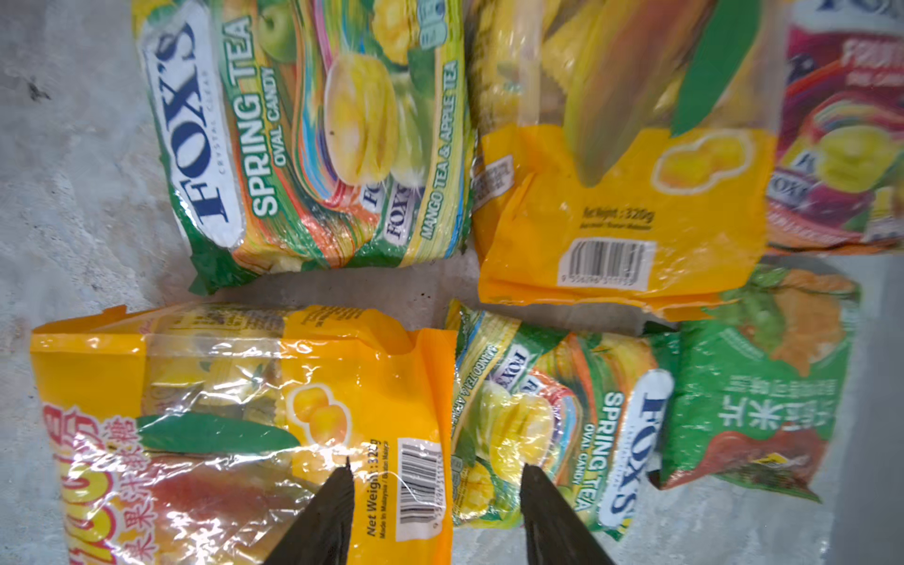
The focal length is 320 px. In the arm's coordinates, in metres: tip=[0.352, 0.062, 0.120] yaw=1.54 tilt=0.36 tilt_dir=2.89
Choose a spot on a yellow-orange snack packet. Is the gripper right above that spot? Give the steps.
Yellow-orange snack packet: at (626, 95)
Where the gripper would land: (425, 429)
Gap right in the picture ≈ 0.086 m
Gap up in the picture ≈ 0.127 m
Picture right, in the arm's axes = (cos(yaw), sin(yaw)) = (cos(1.54), sin(1.54)) = (0.031, 1.000)
Picture up, in the arm's axes = (-sin(yaw), cos(yaw)) = (-1.000, 0.031)
Move = gap right × picture right + gap up × picture up = 0.086 × (0.031, 1.000) + 0.127 × (-1.000, 0.031) = (-0.124, 0.090) m
New position = tip + move = (0.352, 0.062) + (-0.124, 0.090) = (0.228, 0.152) m
Distance to move = √((-0.124)² + 0.090²) = 0.153 m
Lined up (within 0.02 m)? 0.153 ≥ 0.02, so no
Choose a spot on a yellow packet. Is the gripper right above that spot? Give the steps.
Yellow packet: at (208, 407)
Where the gripper would land: (425, 429)
Gap right in the picture ≈ -0.079 m
Gap up in the picture ≈ 0.013 m
Picture right, in the arm's axes = (cos(yaw), sin(yaw)) = (cos(1.54), sin(1.54)) = (0.031, 1.000)
Picture up, in the arm's axes = (-sin(yaw), cos(yaw)) = (-1.000, 0.031)
Move = gap right × picture right + gap up × picture up = -0.079 × (0.031, 1.000) + 0.013 × (-1.000, 0.031) = (-0.015, -0.079) m
New position = tip + move = (0.352, 0.062) + (-0.015, -0.079) = (0.337, -0.017) m
Distance to move = √((-0.015)² + (-0.079)²) = 0.080 m
Lined up (within 0.02 m)? 0.080 ≥ 0.02, so no
